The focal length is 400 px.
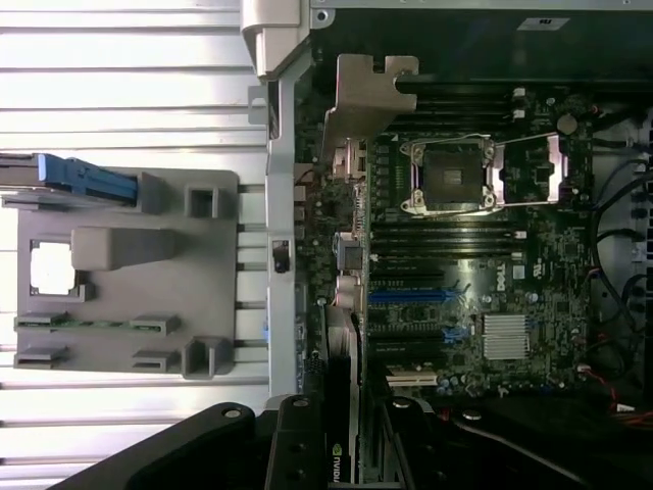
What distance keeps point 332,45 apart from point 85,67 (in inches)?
10.62

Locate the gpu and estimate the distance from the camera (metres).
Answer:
(343, 409), 0.134 metres

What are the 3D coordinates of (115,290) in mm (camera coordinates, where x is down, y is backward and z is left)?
(41, -406, 213)

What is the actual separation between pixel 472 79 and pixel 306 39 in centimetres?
21.1

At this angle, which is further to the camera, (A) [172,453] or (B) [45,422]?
(B) [45,422]

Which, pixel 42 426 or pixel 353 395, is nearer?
pixel 353 395

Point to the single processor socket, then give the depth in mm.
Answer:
[449, 176], 392 mm

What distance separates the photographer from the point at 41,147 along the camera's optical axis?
0.407 m

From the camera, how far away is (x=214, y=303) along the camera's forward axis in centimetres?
40.9

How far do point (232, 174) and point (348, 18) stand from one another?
0.200m

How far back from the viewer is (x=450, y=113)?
0.389 metres

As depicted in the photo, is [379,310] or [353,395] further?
[379,310]

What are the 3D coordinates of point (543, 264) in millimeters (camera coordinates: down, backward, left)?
(15, -399, -218)

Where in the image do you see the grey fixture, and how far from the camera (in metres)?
(205, 286), 0.409 metres

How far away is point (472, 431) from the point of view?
0.095 m

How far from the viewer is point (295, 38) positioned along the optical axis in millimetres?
241

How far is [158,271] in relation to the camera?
0.407 m

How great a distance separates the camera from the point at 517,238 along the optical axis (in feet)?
1.294

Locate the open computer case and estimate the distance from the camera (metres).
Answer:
(281,205), 0.243 metres

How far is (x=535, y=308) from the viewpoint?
15.79 inches

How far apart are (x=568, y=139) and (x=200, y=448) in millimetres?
437

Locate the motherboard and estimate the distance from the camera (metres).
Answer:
[509,265], 0.399 metres
